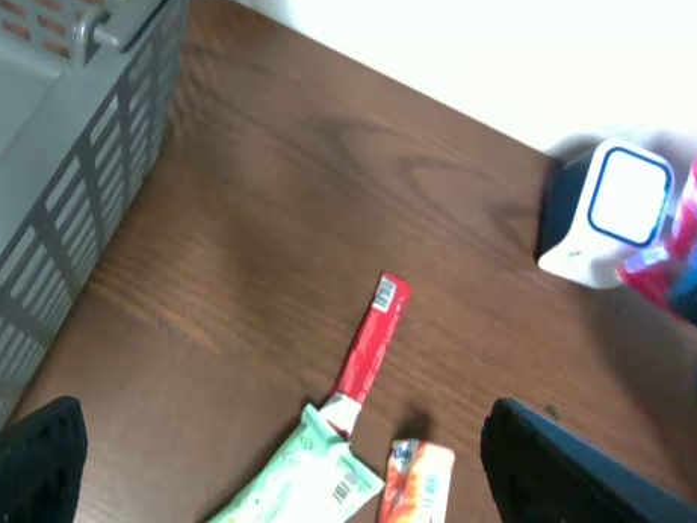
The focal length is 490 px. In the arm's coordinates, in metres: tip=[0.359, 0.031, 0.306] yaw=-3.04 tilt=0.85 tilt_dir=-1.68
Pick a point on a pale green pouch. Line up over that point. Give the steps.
Pale green pouch: at (315, 484)
Where the gripper would land: (184, 435)
Gap right in the image ≈ 0.097 m
Gap up in the image ≈ -0.034 m
Image right, in the arm's axes = (cos(yaw), sin(yaw)) = (cos(-3.04), sin(-3.04)) = (-0.995, -0.101)
Image up, in the arm's axes = (-sin(yaw), cos(yaw)) = (0.101, -0.995)
Move = gap right × image right + gap up × image up = 0.097 × (-0.995, -0.101) + (-0.034) × (0.101, -0.995) = (-0.100, 0.024) m
Target = tip + move = (0.359, 0.031) + (-0.100, 0.024) = (0.259, 0.055) m
Distance to move = √((-0.100)² + 0.024²) = 0.103 m
Lined up already (within 0.02 m)? 0.103 ≥ 0.02, so no
